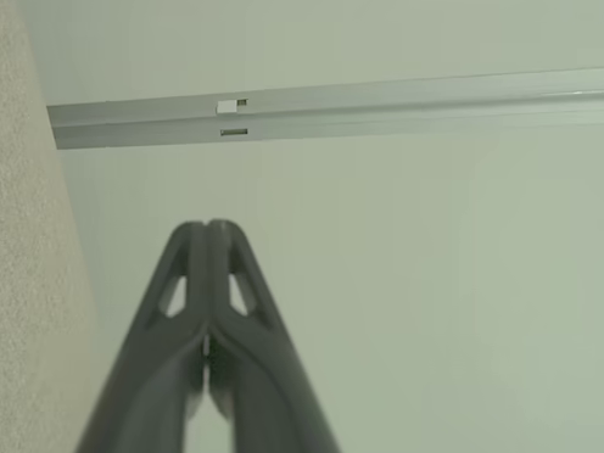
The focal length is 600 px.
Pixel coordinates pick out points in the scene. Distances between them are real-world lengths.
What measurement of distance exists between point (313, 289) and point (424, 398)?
0.270 m

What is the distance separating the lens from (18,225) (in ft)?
1.016

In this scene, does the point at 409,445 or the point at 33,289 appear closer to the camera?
the point at 33,289

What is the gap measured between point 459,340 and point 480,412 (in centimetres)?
15.7

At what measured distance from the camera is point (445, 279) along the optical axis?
852mm

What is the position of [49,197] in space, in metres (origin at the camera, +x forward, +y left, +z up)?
(0.362, 0.161, 0.018)

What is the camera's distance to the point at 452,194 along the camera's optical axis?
30.83 inches

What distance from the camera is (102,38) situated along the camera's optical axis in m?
0.651

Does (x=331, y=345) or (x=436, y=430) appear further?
(x=436, y=430)

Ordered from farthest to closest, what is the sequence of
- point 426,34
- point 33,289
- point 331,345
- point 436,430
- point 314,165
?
point 436,430 → point 331,345 → point 314,165 → point 426,34 → point 33,289

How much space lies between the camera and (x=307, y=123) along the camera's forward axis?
0.718 m

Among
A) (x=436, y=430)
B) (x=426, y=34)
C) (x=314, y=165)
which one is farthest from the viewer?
(x=436, y=430)

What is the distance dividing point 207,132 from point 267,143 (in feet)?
0.242

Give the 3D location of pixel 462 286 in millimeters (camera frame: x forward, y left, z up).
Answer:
(860, -211, -81)

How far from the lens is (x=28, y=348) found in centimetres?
31.5

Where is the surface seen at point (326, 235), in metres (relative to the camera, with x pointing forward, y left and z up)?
(0.808, -0.031, -0.012)

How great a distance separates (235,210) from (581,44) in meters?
0.430

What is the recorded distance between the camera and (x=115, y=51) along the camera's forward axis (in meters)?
0.662

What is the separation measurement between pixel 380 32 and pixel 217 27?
17.5cm

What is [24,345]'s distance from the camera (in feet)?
1.023

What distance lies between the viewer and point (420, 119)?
72.5cm

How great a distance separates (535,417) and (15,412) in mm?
895

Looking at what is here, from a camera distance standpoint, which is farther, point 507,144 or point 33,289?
point 507,144
